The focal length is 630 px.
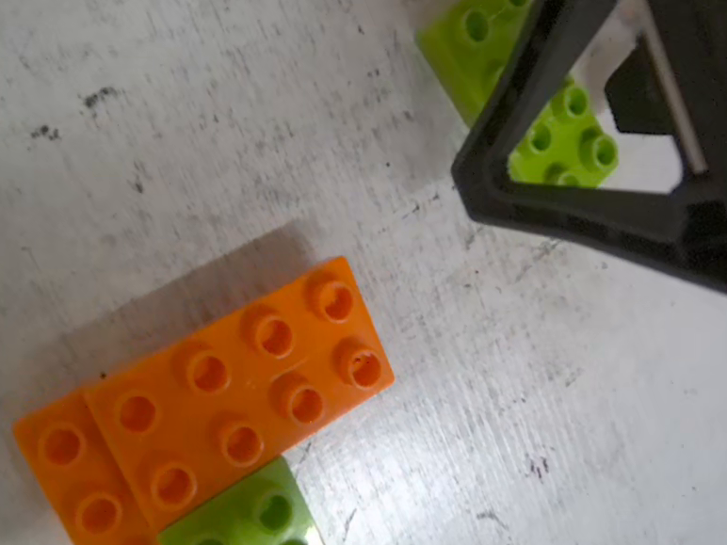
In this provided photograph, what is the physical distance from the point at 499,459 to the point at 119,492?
0.107 m

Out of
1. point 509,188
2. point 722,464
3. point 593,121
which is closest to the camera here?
point 509,188

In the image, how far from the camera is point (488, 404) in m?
0.183

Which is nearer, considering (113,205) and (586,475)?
(113,205)

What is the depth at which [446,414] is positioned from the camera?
17.8cm

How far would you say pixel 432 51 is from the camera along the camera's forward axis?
17.3cm

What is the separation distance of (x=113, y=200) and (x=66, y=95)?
0.023 metres

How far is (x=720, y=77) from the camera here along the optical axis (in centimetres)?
10.7

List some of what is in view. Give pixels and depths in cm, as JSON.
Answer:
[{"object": "orange-and-lime assembly", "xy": [231, 402], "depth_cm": 13.3}]

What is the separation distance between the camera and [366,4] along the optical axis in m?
0.171

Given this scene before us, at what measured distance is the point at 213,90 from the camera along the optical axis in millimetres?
153

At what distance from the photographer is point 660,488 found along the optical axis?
8.27 inches

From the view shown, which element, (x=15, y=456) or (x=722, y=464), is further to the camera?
(x=722, y=464)

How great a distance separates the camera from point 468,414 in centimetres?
18.1

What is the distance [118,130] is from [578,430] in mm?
154

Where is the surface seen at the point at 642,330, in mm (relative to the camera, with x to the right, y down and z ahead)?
(89, 18, 208)

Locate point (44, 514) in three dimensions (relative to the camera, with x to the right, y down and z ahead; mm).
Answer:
(-72, 51, 134)
